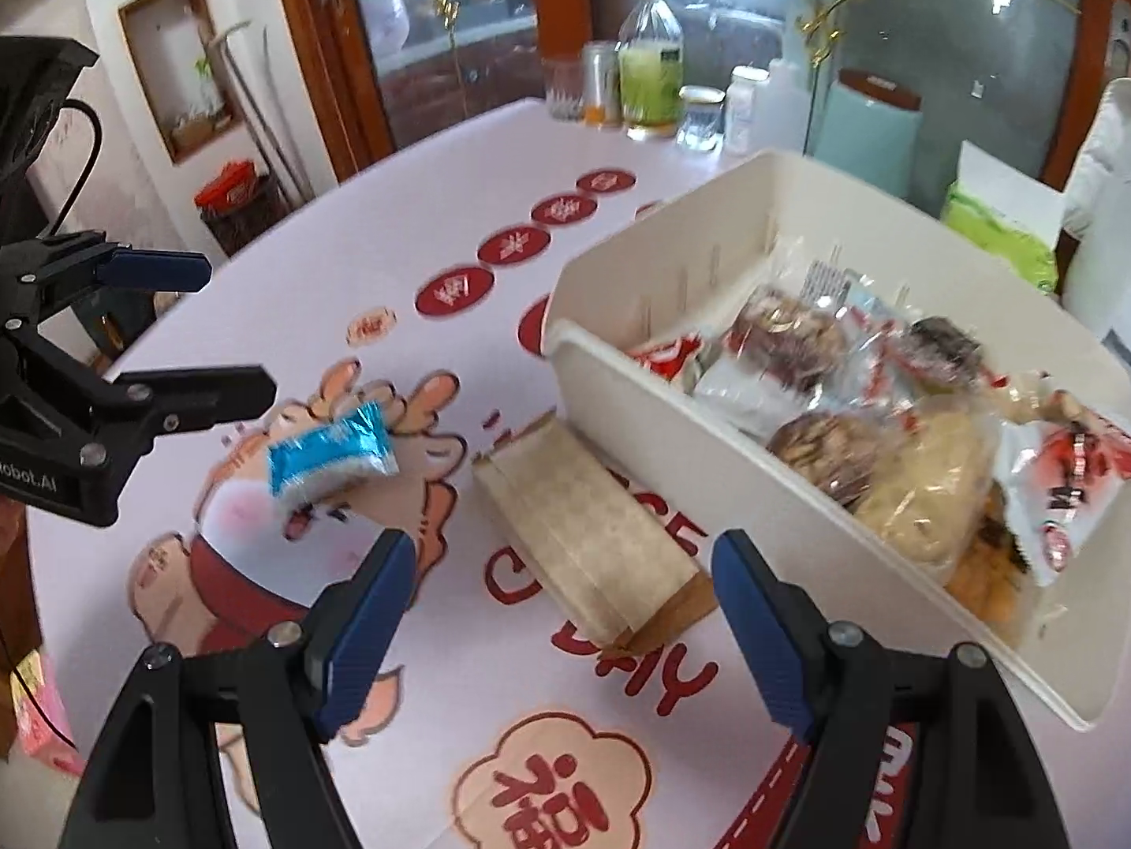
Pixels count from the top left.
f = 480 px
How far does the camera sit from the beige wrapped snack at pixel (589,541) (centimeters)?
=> 20.3
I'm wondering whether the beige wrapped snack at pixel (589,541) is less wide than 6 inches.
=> yep
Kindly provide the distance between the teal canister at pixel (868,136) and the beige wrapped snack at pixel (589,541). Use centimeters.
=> 41.3
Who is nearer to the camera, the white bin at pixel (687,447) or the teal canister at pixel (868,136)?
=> white bin
